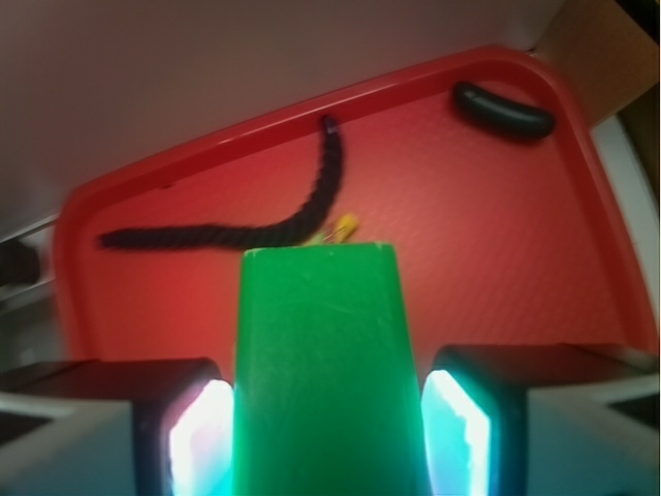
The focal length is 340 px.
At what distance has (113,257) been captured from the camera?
0.854ft

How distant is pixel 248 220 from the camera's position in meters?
0.250

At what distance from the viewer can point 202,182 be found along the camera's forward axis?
257 millimetres

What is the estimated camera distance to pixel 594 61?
0.635ft

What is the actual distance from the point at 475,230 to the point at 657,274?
14.5 centimetres

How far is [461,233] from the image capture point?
0.762ft

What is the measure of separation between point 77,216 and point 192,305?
119 mm

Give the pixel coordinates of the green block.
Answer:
[321, 341]

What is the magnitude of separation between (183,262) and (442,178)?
19.8 cm

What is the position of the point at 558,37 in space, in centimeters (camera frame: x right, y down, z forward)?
(16.7, -14.7, 21.2)

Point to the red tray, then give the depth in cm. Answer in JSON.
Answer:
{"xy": [496, 238], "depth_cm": 23.0}

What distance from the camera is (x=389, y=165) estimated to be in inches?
9.47

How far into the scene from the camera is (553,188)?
0.228 m

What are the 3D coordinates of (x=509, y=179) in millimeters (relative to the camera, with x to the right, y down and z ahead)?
(136, -51, 232)

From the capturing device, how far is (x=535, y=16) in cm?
20.6

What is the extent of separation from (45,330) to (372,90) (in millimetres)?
325
